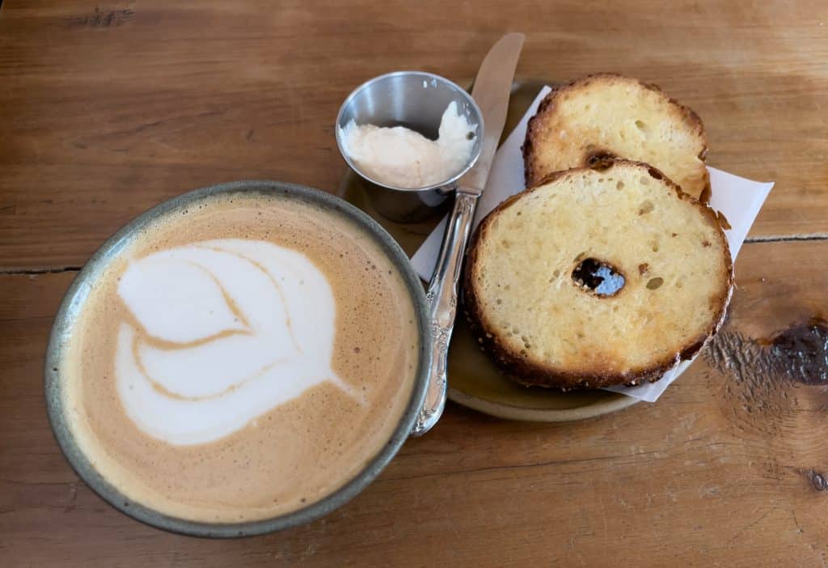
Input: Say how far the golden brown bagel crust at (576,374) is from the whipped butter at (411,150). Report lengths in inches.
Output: Around 4.6 inches.
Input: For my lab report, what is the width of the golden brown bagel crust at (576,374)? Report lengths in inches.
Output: roughly 4.1 inches
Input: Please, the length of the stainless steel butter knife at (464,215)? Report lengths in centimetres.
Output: Around 17.1 centimetres, longest side.
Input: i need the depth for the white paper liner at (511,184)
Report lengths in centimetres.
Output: Around 42.6 centimetres.
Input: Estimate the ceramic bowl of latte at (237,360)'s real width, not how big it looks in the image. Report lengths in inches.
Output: Somewhere near 4.6 inches.
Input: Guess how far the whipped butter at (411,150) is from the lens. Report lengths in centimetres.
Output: 40.9 centimetres.
